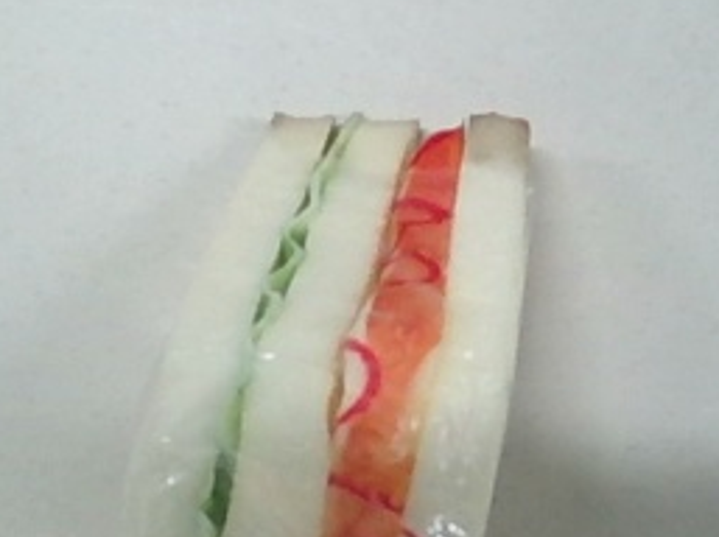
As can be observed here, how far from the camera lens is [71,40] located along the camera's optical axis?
0.688 ft

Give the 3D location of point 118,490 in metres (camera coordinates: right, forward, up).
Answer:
(-0.047, 0.210, -0.044)

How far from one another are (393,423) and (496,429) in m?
0.014

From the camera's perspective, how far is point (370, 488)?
136mm

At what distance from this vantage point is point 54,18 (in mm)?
210

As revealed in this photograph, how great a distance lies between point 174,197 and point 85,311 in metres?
0.028

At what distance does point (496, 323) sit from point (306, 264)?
1.17 inches

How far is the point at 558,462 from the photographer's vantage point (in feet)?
0.675

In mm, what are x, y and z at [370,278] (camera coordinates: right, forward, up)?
(2, 160, -2)

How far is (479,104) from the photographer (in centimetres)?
20.6

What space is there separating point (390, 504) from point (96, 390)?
0.305ft

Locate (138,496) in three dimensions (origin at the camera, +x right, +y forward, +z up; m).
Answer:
(-0.028, 0.137, -0.029)

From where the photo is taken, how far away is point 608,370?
0.205 m

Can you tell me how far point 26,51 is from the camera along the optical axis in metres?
0.210

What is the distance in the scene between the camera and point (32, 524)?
21.1cm

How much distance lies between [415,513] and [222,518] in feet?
0.080

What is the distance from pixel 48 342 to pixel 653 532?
0.123 m

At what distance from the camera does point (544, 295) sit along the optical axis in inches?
8.10
